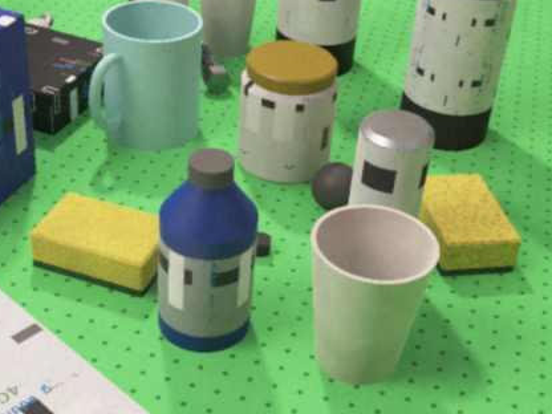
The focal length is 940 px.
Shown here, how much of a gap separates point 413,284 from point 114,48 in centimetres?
37.0

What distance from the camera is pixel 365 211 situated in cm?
64.0

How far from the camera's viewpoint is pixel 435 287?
0.733 meters

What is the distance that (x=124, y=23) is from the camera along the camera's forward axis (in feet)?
2.835

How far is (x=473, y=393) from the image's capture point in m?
0.644

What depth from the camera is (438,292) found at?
0.728m

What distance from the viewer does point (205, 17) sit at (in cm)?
100.5

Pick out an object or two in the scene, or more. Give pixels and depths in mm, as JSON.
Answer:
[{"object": "sponge", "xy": [98, 244], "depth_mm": 691}]

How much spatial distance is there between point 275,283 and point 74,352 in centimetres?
16.2

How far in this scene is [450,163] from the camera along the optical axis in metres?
0.882

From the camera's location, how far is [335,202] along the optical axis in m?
0.780

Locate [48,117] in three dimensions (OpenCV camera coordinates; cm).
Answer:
(-20.8, -8.2, 85.6)

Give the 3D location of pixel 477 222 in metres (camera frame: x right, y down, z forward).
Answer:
(0.160, 0.012, 0.750)

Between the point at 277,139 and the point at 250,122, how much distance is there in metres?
0.029
